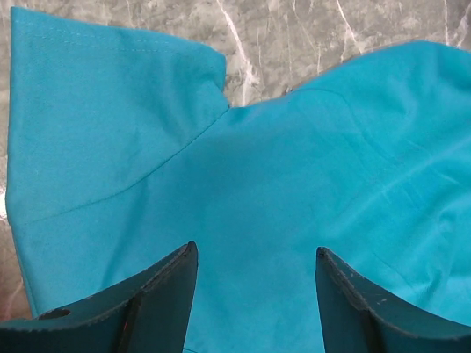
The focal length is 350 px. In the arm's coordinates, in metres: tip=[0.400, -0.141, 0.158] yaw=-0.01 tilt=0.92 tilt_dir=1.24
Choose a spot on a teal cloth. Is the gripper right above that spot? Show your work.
Teal cloth: pixel (402, 164)
Going straight down, the gripper lands at: (196, 229)
Error right in the picture ≈ 0.208 m
Error up in the picture ≈ 0.064 m
Picture right, in the arm's axes = (cos(yaw), sin(yaw)) = (cos(-0.01), sin(-0.01)) = (1.000, -0.010)
Picture up, in the arm's axes = (-sin(yaw), cos(yaw)) = (0.010, 1.000)
Move = error right * picture right + error up * picture up = 0.208 * (1.000, -0.010) + 0.064 * (0.010, 1.000) = (0.209, 0.062) m
Target = tip + move = (0.400, -0.141) + (0.209, 0.062) = (0.609, -0.079) m
Distance to move = sqrt(0.209^2 + 0.062^2) = 0.218 m
Lined up (within 0.02 m)? 0.218 >= 0.02, so no
